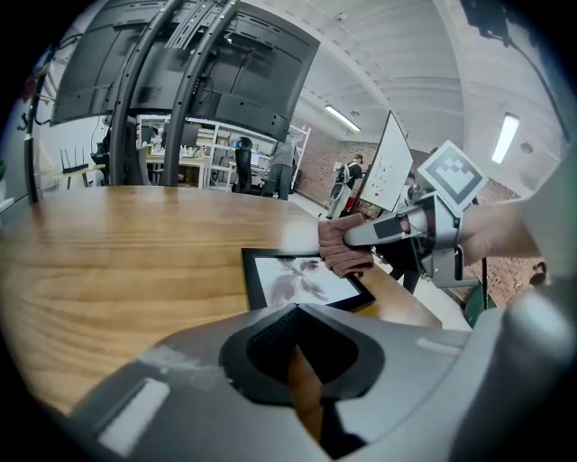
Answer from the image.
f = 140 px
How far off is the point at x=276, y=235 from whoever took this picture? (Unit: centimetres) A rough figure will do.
26
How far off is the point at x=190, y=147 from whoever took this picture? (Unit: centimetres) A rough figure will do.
186
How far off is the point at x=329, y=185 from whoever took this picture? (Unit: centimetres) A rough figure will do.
417
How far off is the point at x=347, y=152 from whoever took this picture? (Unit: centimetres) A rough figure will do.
358
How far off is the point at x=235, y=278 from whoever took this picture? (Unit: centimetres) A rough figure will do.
14
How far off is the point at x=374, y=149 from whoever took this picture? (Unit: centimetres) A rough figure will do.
289
